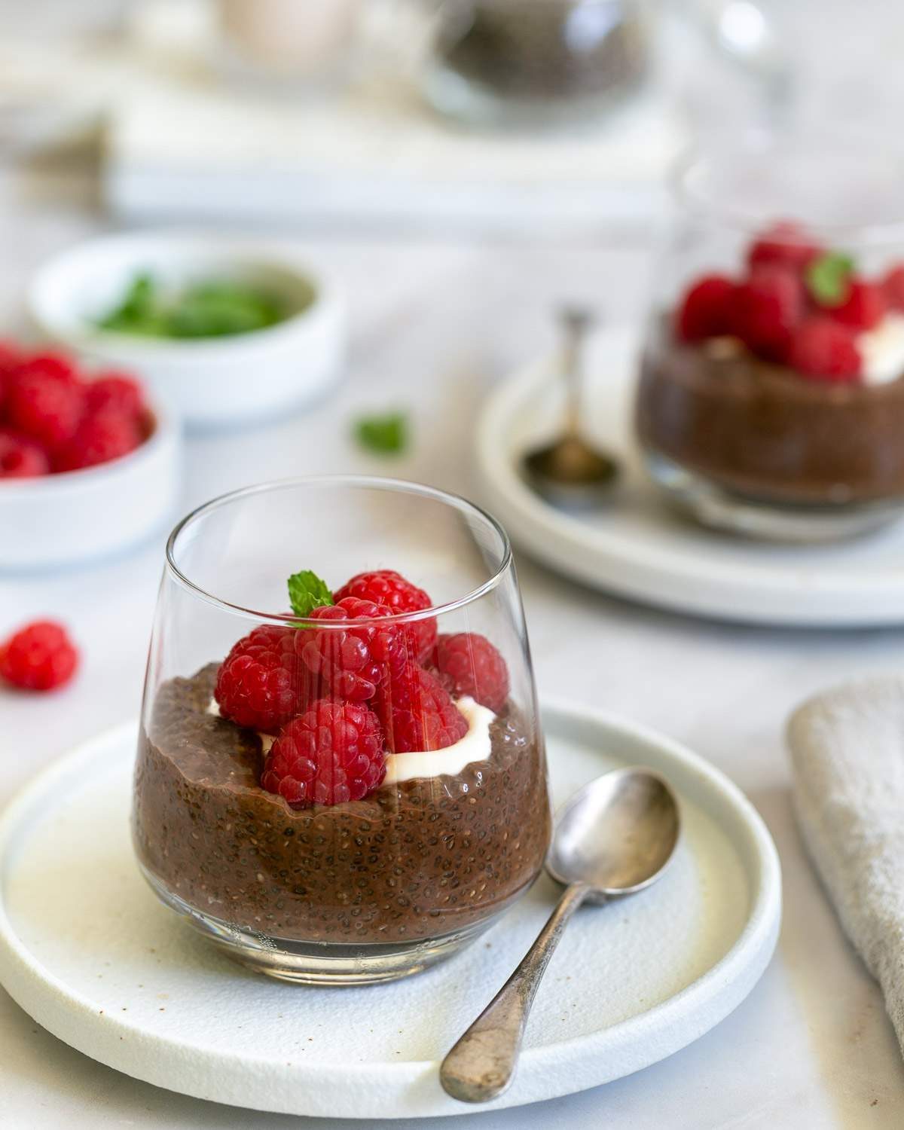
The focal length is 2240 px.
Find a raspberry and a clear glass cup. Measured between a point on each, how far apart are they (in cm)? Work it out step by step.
Raspberry: at (327, 756), depth ~ 39.2 cm
Clear glass cup: at (418, 789), depth ~ 39.8 cm
Difference in the image plane ~ 1.7 cm
Depth difference = 39.8 - 39.2 = 0.6 cm
Total distance = sqrt(difference in the image plane**2 + depth difference**2) = sqrt(1.7**2 + 0.6**2) = 1.8 cm
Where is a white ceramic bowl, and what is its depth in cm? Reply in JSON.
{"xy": [198, 361], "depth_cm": 68.1}
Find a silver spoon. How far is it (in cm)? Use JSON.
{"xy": [591, 872], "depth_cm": 45.2}
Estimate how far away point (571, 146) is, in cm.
93.6
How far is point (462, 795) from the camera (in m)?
0.403
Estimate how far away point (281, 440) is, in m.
0.699
